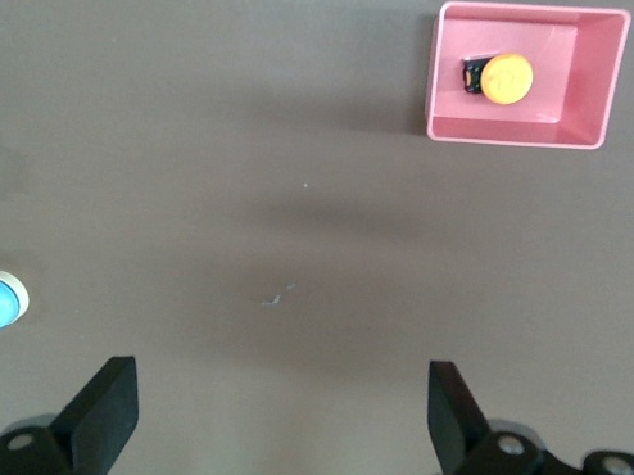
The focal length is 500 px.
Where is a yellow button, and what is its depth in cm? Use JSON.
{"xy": [506, 80], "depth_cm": 38.2}
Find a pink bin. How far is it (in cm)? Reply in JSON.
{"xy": [571, 45], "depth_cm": 44.7}
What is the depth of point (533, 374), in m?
0.557
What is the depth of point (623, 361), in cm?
54.6
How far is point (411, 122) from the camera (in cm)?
47.9
